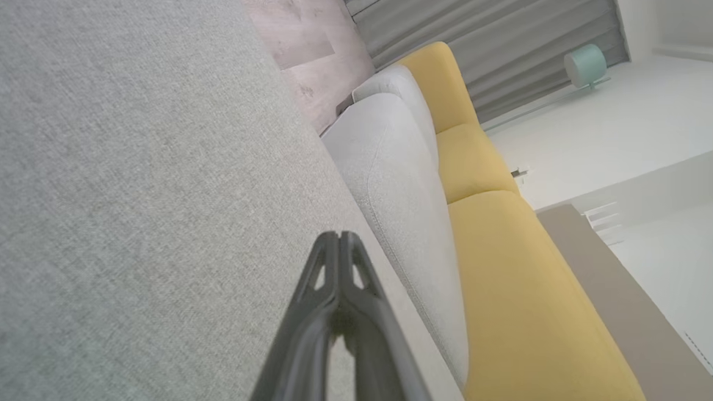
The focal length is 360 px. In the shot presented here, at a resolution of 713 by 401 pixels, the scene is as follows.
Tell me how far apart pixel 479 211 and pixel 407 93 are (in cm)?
72.3

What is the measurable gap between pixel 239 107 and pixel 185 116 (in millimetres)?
61

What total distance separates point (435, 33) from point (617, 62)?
5.386 feet

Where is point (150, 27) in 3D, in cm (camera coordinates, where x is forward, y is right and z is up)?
(19.7, -11.7, 9.8)

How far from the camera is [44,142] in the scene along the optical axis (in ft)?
0.396

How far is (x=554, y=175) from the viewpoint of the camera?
7.101 feet

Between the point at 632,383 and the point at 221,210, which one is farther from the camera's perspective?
the point at 632,383

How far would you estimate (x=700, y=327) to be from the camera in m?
1.305

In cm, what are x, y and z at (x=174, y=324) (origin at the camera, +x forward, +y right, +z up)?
(14.0, -7.5, -5.1)

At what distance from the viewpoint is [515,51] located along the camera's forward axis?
335.8 centimetres

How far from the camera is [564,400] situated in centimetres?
74.4

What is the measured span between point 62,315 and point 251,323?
3.40 inches

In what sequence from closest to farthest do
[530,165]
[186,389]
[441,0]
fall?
[186,389]
[530,165]
[441,0]

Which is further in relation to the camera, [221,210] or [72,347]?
[221,210]

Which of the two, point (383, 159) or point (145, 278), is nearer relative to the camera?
point (145, 278)

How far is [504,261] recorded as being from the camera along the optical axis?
1211 mm

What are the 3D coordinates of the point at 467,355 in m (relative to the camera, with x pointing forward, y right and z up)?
(0.831, 0.256, -0.361)

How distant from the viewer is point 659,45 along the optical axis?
314.6 centimetres

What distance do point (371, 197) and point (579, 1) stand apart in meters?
3.556

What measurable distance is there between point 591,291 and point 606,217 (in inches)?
26.41

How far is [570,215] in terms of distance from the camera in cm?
179.8

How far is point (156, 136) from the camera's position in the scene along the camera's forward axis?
168 millimetres

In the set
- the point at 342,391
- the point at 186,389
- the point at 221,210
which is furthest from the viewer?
the point at 342,391
